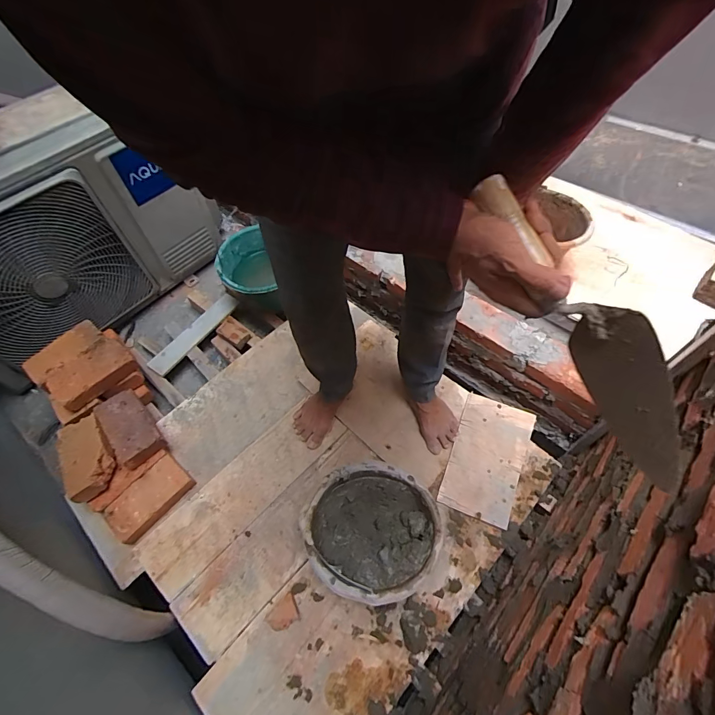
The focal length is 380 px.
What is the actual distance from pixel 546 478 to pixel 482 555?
0.246 metres

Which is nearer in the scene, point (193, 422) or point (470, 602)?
point (470, 602)

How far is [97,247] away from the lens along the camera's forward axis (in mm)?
1040

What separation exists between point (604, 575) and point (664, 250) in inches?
43.33

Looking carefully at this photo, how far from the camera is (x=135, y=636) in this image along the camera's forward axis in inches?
27.66

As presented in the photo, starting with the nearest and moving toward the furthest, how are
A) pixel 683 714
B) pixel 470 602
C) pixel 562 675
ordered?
pixel 683 714, pixel 562 675, pixel 470 602

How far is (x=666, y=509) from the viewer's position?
430 mm

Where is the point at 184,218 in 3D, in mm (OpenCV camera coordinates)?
(-541, -434, 1187)

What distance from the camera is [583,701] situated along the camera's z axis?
35.2cm

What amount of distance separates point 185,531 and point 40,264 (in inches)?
28.36

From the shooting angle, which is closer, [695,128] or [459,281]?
[459,281]

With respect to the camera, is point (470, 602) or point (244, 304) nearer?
point (470, 602)

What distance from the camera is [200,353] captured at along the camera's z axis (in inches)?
45.33

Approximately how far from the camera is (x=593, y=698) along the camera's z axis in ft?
1.133

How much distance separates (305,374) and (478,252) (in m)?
0.796

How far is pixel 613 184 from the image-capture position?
1.308 m

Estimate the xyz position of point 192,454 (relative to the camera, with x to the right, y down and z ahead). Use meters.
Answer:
(-0.414, 0.243, 0.956)

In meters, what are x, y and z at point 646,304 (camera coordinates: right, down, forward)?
(0.866, -0.158, 1.139)

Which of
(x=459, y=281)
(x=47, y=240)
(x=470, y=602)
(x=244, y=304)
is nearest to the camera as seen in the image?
(x=459, y=281)

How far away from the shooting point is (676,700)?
259 millimetres

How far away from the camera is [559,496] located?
0.909 m

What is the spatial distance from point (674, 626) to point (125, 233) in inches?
52.87

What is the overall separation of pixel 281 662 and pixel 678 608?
714 mm
